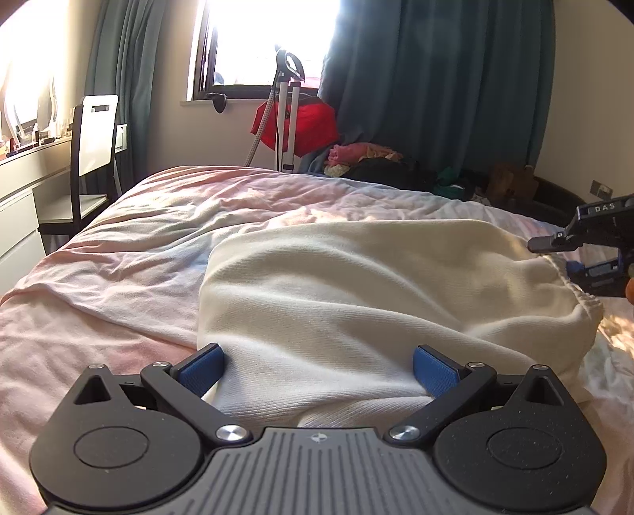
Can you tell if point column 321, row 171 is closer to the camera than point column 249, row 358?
nope
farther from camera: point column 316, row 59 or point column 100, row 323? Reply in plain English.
Of point column 316, row 59 and point column 100, row 323, the more distant from the viewpoint is point column 316, row 59.
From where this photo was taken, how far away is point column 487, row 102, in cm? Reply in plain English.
The estimated depth of point column 487, row 102 from the camera is 144 cm.
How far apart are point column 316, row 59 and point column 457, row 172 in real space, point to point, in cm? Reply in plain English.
The real-world distance between point column 316, row 59 and point column 457, row 172 is approximately 113 cm.
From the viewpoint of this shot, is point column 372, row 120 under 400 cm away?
yep
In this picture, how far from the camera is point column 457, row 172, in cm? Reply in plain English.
Looking through the camera, point column 457, row 172 is about 165 cm away.
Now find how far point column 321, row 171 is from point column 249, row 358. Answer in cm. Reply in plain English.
A straight line from point column 249, row 358 to point column 321, row 171 would be 147 cm long.
